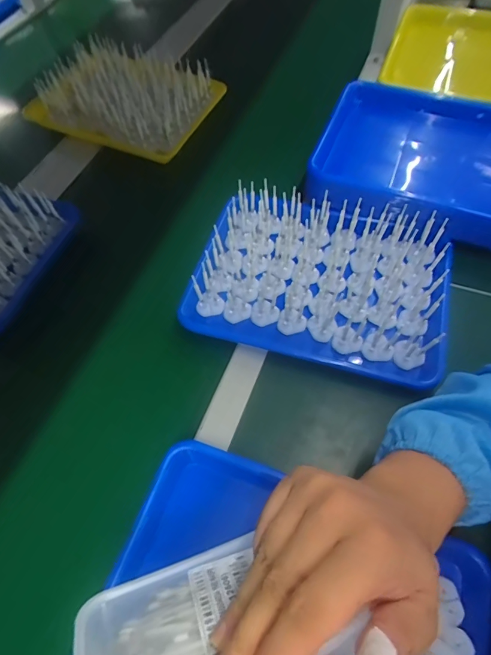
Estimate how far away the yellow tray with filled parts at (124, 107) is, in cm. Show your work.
Edge pixels: (47, 71), (205, 119)
Physical span: about 31.6 cm
Span in pixels = sqrt((205 - 47)^2 + (119 - 71)^2) = 165 px
Focal length: about 390 px
Distance = focal length * physical span / span in pixels = 390 * 31.6 / 165 = 74.7 cm
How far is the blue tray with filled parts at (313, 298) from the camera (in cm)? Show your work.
Edge pixels: (190, 277), (446, 343)
Physical span: about 35.6 cm
Span in pixels = sqrt((446 - 190)^2 + (343 - 277)^2) = 264 px
Distance = focal length * physical span / span in pixels = 390 * 35.6 / 264 = 52.6 cm
